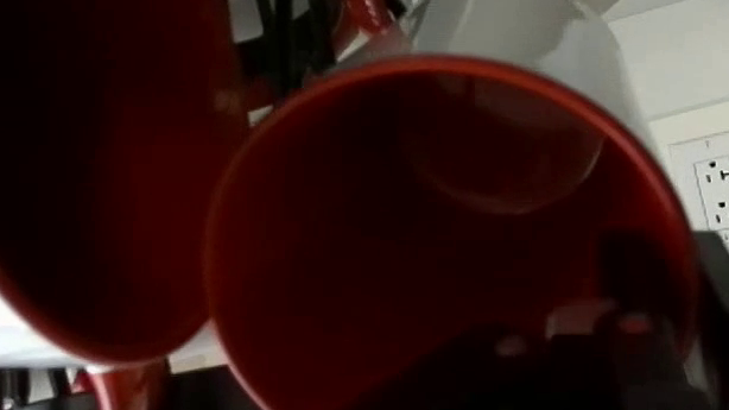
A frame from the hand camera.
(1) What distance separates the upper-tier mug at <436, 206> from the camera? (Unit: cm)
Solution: 22.0cm
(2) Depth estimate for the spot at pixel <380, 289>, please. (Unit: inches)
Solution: 7.8in
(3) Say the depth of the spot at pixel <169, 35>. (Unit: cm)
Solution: 16.5cm
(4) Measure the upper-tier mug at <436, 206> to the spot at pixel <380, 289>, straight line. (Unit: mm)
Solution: 32mm
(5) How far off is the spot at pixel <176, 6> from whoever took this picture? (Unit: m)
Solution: 0.164m
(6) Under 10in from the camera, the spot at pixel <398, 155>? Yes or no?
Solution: yes
